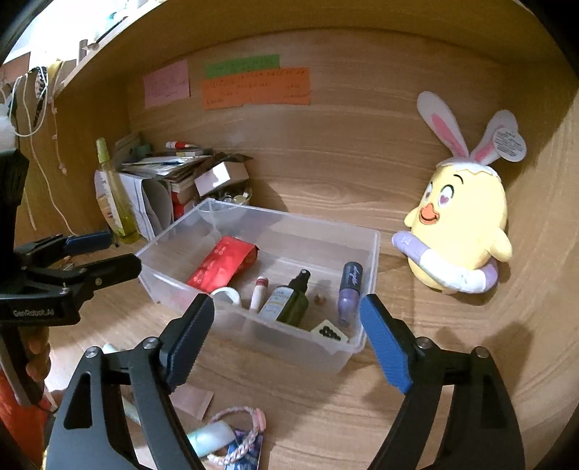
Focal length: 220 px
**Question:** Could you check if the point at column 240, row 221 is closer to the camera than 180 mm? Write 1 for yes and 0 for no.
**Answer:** 0

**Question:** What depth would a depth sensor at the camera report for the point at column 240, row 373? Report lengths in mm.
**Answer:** 193

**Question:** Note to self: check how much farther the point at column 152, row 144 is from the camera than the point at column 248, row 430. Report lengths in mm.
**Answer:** 296

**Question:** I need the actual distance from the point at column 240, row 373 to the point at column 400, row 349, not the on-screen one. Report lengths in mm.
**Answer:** 180

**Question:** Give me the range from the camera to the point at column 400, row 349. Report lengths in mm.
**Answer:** 67

